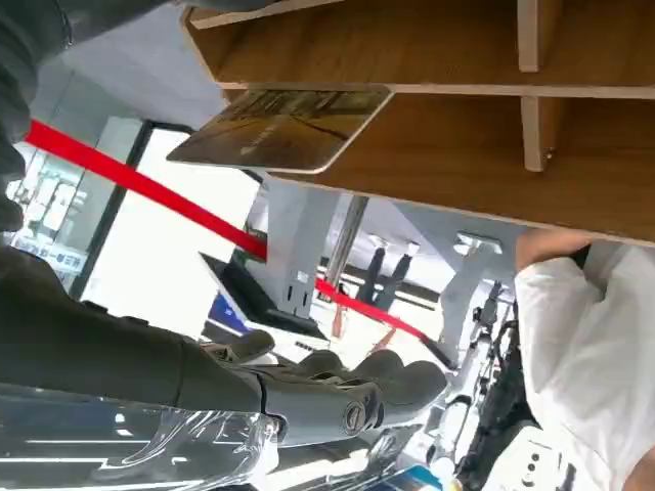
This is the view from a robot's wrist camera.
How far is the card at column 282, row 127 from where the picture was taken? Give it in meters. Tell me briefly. From the viewpoint of this photo, the card at column 282, row 127 is 0.116 meters away.
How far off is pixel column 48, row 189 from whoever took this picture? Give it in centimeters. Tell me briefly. Seen from the camera, pixel column 48, row 189 lies at a depth of 330.6 centimeters.
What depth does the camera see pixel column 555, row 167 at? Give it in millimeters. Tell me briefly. Measured from the camera, pixel column 555, row 167 is 116 millimeters away.
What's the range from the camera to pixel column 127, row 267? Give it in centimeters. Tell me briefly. Pixel column 127, row 267 sits 328.5 centimeters from the camera.
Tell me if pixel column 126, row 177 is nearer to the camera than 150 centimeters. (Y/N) Y.
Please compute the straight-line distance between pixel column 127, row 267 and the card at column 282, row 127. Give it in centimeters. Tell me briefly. From pixel column 127, row 267 to the card at column 282, row 127 it is 350.5 centimeters.
